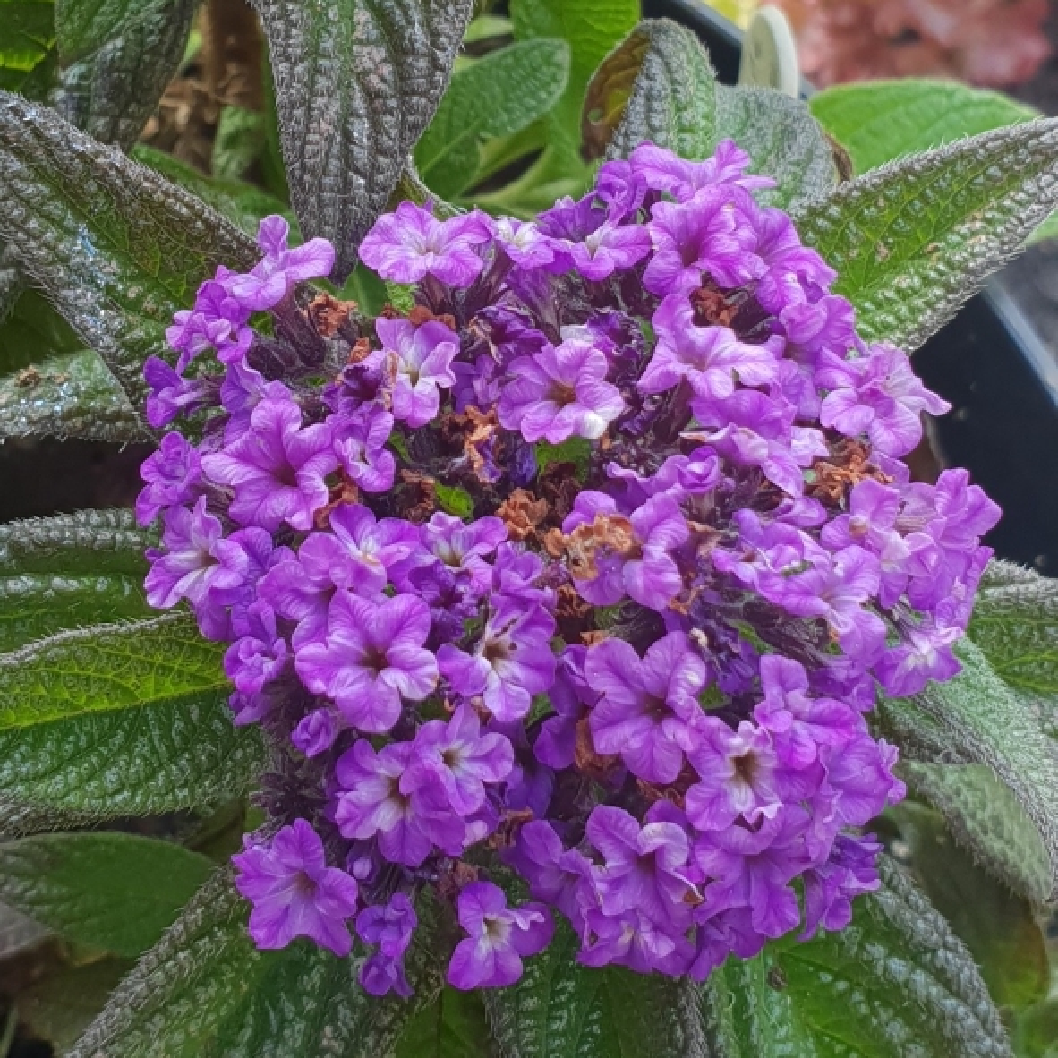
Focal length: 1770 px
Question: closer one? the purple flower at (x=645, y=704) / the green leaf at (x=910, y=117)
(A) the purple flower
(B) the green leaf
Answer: (A)

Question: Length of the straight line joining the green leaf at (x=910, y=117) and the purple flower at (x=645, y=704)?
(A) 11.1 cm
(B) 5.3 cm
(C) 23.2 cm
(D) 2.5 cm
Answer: (A)

